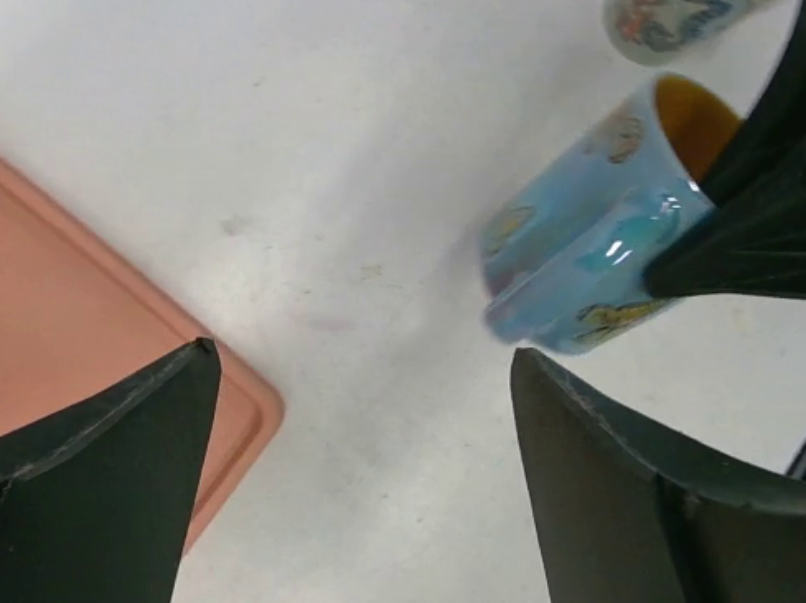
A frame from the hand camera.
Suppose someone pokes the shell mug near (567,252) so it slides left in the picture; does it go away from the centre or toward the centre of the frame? toward the centre
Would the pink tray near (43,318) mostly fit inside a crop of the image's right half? no
